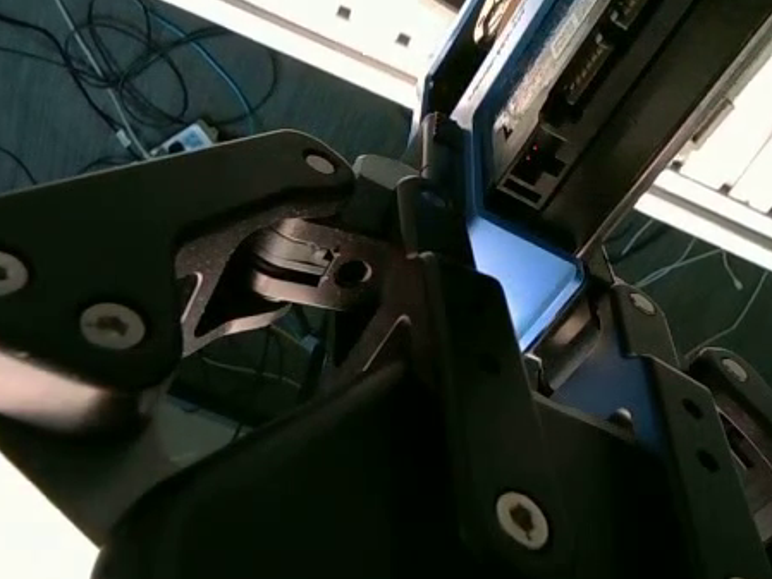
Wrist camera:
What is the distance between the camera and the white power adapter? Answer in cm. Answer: 136.7 cm
